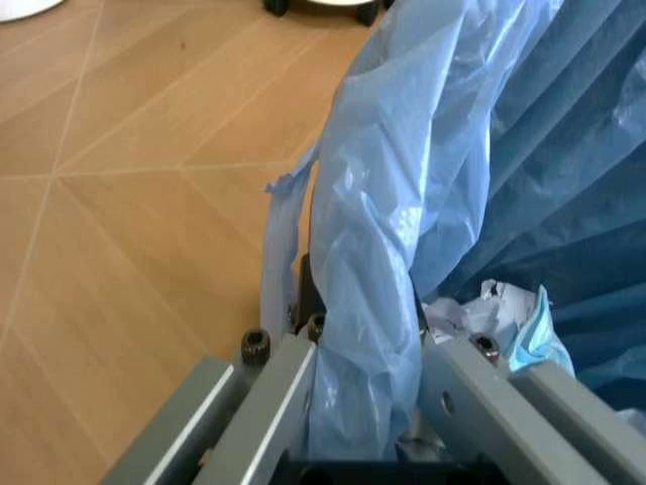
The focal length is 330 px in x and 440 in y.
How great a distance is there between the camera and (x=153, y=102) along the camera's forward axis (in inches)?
23.76

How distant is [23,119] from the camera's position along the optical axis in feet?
1.82

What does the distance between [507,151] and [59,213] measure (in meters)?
0.59

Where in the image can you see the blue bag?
(374, 254)

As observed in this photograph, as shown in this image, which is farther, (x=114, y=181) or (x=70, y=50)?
(x=70, y=50)

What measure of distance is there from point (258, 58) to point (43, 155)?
0.41 metres

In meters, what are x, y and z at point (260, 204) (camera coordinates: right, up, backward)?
(-0.095, 0.049, -0.528)

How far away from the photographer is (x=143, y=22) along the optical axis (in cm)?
71.3

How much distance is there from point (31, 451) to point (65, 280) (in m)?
0.17

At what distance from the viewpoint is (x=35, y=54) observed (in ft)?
2.06

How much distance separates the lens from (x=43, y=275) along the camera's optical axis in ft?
1.45

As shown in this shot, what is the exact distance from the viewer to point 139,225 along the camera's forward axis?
493 mm

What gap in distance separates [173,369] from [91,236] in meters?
0.21

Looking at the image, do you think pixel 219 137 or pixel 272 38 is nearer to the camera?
pixel 219 137

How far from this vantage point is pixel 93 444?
1.159 feet

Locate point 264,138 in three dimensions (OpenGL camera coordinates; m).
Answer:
(-0.100, 0.145, -0.594)

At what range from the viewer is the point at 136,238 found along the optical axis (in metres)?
0.48

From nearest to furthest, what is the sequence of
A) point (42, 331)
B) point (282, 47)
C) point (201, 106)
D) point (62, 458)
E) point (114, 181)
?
point (62, 458) → point (42, 331) → point (114, 181) → point (201, 106) → point (282, 47)
